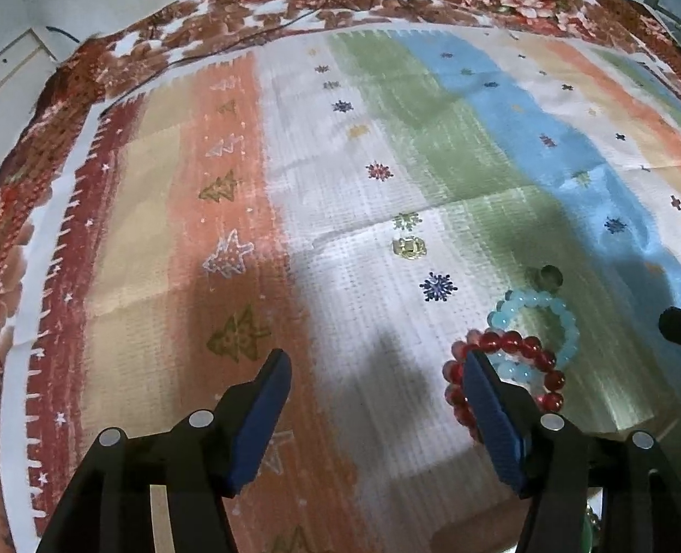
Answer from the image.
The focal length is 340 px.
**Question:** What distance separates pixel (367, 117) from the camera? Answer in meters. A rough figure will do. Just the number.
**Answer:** 0.31

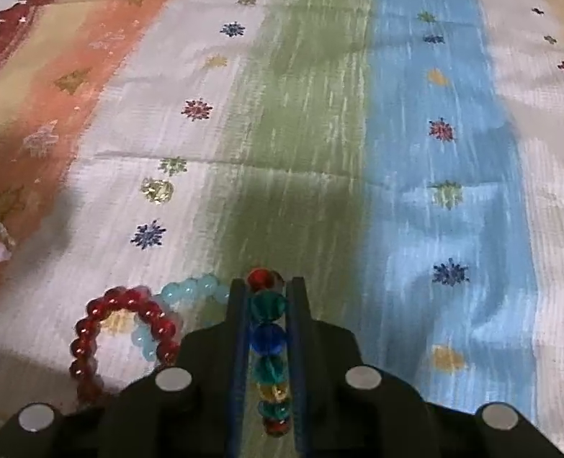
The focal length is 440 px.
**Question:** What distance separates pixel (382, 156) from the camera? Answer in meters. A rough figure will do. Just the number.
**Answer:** 0.30

